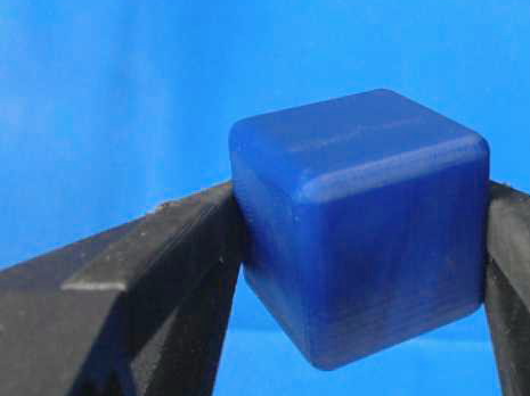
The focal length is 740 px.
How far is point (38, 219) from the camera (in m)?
0.378
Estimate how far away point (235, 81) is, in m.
0.415
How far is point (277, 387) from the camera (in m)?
0.366
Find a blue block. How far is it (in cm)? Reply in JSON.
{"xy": [360, 188], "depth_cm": 12.3}
